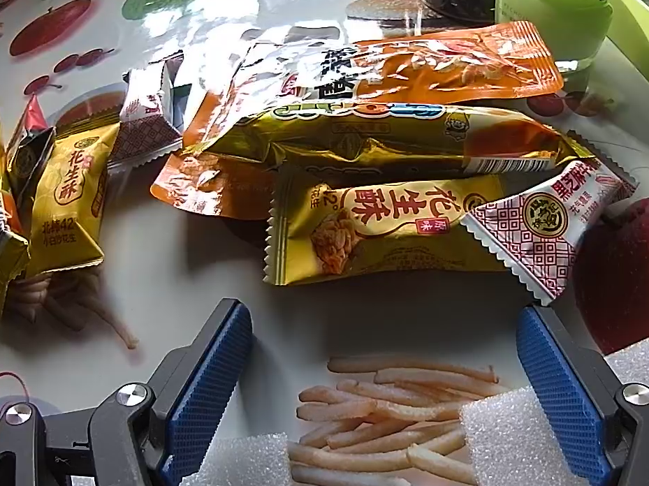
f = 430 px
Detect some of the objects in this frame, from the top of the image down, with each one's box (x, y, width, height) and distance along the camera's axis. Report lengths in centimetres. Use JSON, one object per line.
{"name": "orange snack packet", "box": [183, 21, 379, 128], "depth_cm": 15.9}
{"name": "yellow candy wrapper", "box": [207, 101, 386, 79], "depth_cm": 13.2}
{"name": "yellow candy wrapper", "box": [27, 111, 92, 166], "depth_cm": 12.2}
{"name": "orange snack packet", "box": [150, 152, 126, 69], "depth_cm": 14.4}
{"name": "yellow candy wrapper", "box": [265, 171, 239, 114], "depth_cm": 12.2}

